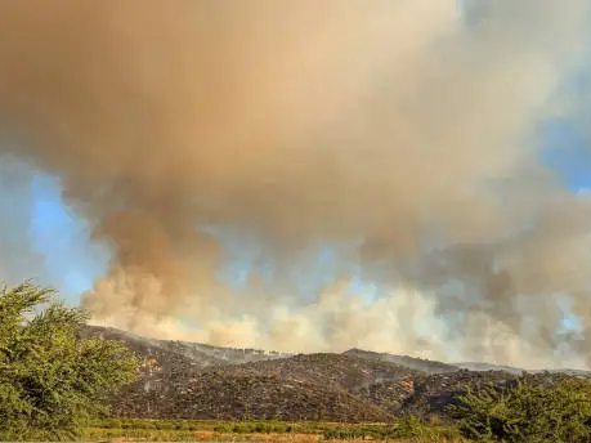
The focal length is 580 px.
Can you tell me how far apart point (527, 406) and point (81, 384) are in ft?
58.3

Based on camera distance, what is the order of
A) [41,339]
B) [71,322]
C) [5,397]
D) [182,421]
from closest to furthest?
1. [5,397]
2. [41,339]
3. [71,322]
4. [182,421]

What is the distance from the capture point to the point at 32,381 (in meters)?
19.0

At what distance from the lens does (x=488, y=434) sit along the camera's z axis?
23.9m

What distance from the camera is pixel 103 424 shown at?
6367 centimetres

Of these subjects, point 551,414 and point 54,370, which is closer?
point 54,370

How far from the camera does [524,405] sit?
24658mm

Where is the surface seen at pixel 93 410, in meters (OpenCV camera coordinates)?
(-7.54, 7.03, 21.37)

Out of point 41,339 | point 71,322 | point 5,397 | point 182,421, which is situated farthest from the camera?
point 182,421

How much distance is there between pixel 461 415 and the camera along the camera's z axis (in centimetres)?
2577

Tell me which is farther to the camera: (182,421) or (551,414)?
(182,421)

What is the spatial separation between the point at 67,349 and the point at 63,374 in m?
1.20

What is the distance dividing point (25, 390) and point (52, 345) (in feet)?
7.83

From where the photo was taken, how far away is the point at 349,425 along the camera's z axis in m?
70.6

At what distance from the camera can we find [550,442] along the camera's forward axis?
23.3 m

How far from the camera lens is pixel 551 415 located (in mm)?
23769

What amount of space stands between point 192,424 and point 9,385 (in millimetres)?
54094

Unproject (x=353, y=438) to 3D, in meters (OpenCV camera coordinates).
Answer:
(4.61, 17.40, 47.00)

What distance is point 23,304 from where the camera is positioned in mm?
21332

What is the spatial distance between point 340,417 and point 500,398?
58263 millimetres

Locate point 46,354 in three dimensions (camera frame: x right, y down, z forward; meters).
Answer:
(-8.48, 4.54, 19.47)

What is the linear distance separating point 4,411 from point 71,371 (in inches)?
91.5

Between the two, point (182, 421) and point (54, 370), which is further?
point (182, 421)
